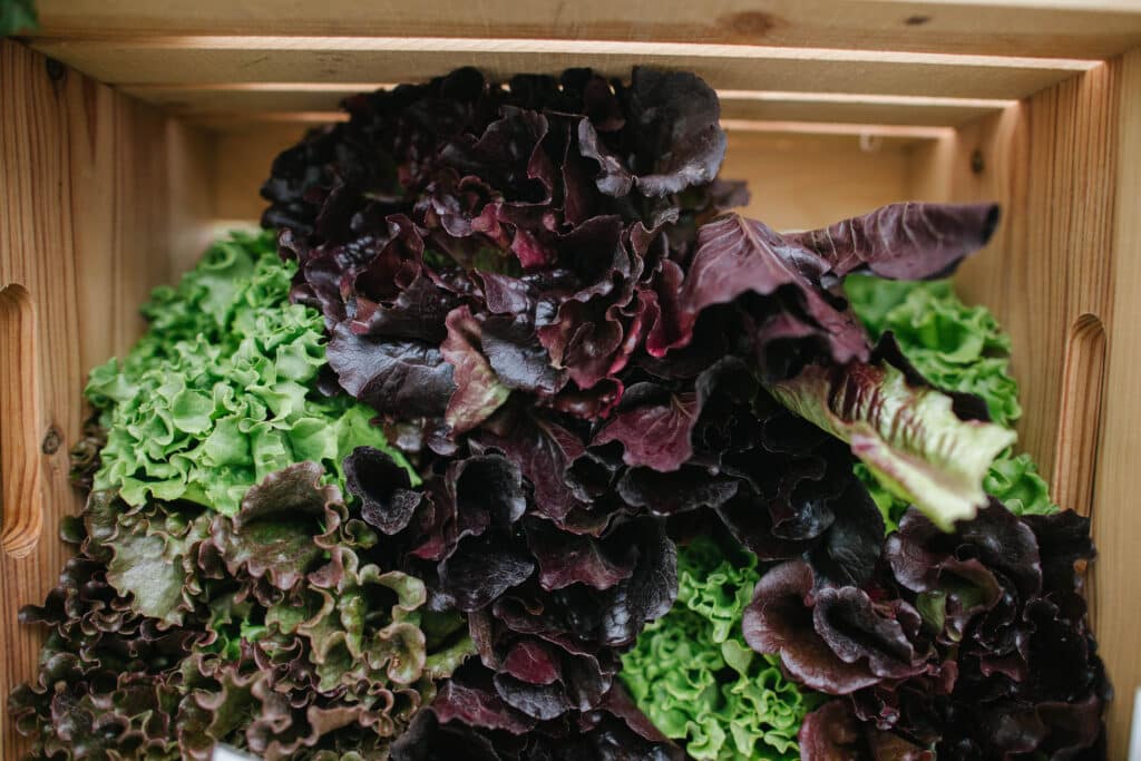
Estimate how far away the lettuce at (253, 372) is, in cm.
43.8
